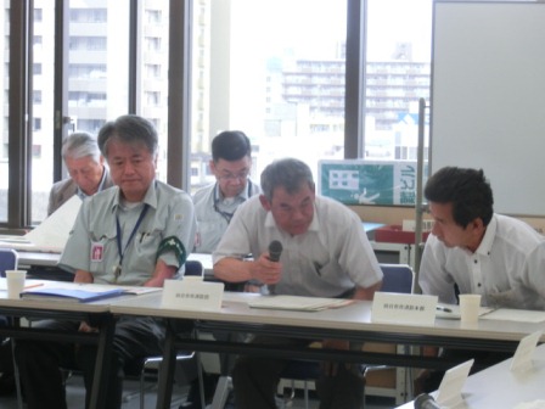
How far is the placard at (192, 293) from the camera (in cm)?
716.3
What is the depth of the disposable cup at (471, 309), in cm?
703.7
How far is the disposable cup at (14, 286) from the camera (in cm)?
739.7
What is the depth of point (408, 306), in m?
6.899
